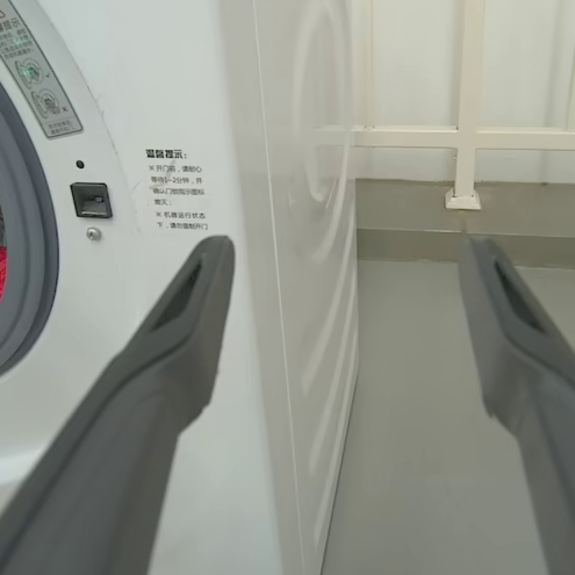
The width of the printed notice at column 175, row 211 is 3 centimeters.
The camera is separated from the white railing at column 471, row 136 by 124 centimeters.
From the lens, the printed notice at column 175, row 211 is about 31 centimeters away.
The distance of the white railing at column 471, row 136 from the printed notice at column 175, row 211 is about 102 centimeters.
